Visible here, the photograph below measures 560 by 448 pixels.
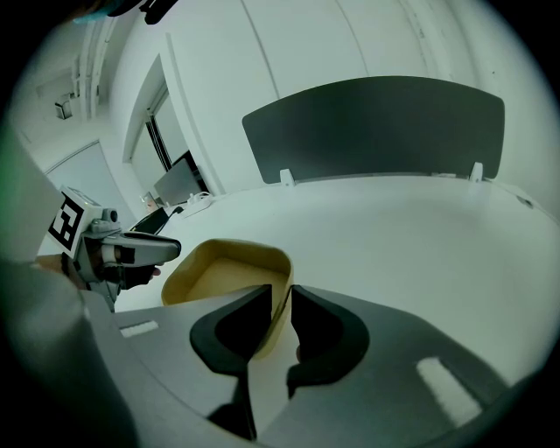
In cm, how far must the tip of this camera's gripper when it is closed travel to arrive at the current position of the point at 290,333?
7.4

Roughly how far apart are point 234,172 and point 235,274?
574 millimetres

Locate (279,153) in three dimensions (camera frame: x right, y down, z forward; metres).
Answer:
(-0.005, -0.205, 0.374)

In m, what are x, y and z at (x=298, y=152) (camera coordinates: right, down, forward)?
(0.050, -0.197, 0.352)

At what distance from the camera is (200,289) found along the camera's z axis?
0.160 meters

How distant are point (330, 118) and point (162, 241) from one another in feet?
1.357

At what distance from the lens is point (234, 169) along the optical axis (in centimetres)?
60.6

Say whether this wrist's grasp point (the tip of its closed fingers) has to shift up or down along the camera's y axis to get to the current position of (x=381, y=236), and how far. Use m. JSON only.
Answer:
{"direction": "up", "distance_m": 0.031}

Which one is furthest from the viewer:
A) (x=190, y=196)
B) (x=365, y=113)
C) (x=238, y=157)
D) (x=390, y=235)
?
(x=190, y=196)

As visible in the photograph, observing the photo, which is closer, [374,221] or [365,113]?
[374,221]

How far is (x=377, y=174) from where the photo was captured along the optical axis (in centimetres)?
32.0

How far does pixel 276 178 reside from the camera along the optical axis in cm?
43.5

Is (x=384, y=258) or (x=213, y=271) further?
(x=213, y=271)

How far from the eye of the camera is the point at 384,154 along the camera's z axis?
0.262 m

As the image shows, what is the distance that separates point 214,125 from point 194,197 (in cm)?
35.0

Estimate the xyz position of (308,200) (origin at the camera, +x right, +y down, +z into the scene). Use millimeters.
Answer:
(65, -50, 311)

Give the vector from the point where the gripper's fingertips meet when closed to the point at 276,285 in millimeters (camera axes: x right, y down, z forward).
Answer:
(2, 23, 40)

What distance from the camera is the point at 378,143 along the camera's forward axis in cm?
25.4

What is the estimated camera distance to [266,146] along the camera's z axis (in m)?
0.374

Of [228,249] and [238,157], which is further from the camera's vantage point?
[238,157]

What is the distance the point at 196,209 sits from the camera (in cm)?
52.5

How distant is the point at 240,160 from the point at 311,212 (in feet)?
1.542

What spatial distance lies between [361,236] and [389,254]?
4.8 cm

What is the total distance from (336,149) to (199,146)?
0.662m

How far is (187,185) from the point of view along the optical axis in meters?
0.671

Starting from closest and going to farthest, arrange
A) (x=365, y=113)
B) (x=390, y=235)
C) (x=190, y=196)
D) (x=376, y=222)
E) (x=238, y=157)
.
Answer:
(x=390, y=235)
(x=376, y=222)
(x=365, y=113)
(x=238, y=157)
(x=190, y=196)

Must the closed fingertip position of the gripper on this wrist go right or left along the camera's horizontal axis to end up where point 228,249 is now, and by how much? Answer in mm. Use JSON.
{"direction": "left", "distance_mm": 69}
